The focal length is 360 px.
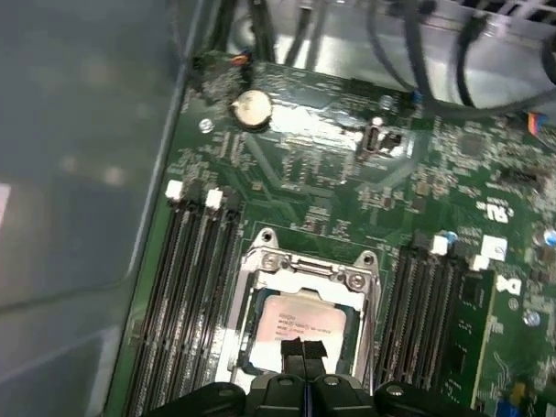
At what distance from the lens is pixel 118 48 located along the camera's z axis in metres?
0.135

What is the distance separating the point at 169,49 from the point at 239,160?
6.5 cm

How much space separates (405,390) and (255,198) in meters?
0.122

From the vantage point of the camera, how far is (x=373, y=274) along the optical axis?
0.193 meters

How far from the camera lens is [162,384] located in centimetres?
18.9

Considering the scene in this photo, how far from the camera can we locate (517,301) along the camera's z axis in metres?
0.194

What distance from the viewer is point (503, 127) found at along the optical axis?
203mm

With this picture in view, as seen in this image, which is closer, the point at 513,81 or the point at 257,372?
the point at 257,372

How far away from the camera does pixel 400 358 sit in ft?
0.620

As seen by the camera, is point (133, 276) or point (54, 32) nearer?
point (54, 32)

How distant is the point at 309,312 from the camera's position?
186 millimetres

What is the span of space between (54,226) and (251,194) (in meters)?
0.101

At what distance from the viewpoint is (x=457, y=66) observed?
218mm

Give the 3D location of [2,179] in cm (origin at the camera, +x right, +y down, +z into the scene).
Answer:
(-7.2, -0.8, 9.4)

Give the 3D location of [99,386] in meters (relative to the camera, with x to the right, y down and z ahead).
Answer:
(-0.092, 0.092, 0.184)

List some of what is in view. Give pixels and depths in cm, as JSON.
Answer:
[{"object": "board", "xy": [291, 189], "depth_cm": 20.0}, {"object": "socket", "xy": [265, 264], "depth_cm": 19.1}, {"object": "cpu", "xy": [299, 325], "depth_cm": 18.5}]

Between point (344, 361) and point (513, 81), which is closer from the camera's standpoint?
point (344, 361)

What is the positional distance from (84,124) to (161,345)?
4.75 inches
